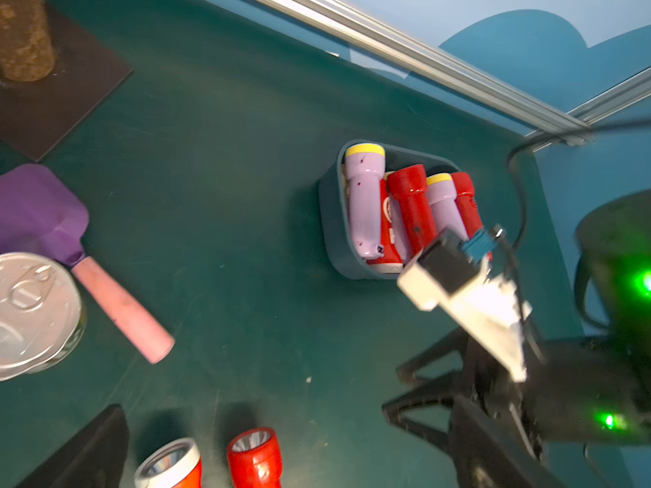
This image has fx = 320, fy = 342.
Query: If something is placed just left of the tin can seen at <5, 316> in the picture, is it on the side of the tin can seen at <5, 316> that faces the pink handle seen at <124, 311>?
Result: no
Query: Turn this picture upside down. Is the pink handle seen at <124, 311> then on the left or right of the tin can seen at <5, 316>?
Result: left
